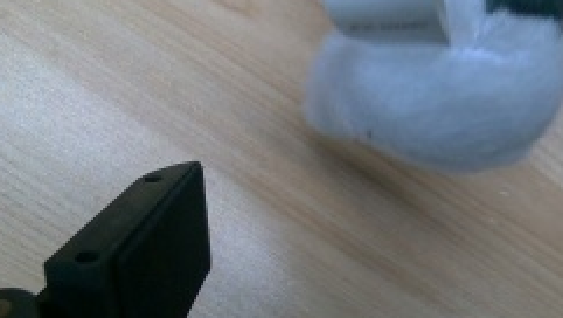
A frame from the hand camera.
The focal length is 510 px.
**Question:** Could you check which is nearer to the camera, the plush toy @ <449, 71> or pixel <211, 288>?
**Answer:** The plush toy @ <449, 71>.

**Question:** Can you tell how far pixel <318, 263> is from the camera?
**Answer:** Approximately 14.3 centimetres.

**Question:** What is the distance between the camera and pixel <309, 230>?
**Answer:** Approximately 14.3 centimetres.

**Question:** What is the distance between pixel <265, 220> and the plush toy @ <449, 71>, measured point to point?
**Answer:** Approximately 7.5 centimetres.

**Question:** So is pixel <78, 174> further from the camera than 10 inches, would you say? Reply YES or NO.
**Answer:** NO.

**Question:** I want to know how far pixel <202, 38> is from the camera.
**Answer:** Approximately 14.4 centimetres.

